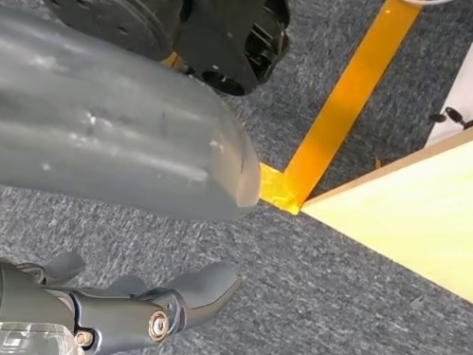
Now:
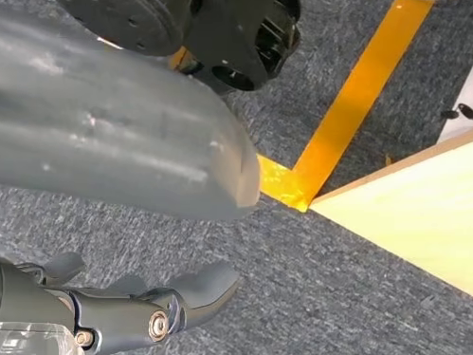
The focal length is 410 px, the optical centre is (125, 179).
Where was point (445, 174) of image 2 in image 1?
[430, 178]
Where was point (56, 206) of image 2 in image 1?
[49, 209]
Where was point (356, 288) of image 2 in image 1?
[347, 289]
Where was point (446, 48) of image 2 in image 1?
[434, 53]
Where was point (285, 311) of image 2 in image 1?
[278, 313]
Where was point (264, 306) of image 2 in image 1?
[257, 308]
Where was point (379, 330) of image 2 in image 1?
[370, 331]
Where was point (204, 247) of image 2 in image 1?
[196, 250]
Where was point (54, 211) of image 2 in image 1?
[47, 214]
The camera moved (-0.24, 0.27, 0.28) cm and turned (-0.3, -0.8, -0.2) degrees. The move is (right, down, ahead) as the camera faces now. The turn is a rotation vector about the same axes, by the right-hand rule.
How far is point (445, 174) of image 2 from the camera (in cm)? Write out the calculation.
Same point in image 1: (430, 178)
Lens distortion: small
Corrected for the turn = (430, 178) rotated by (0.3, 0.8, 0.2) degrees = (439, 177)
Parallax in x = 439 - 445 = -6 px, too small to triangulate
Depth by eye ≈ 34.1 cm
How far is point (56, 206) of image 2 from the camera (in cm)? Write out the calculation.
Same point in image 1: (49, 209)
Lens distortion: small
Corrected for the turn = (49, 209) rotated by (0.3, 0.8, 0.2) degrees = (55, 207)
Parallax in x = 55 - 56 = -1 px, too small to triangulate
Depth by eye ≈ 86.4 cm
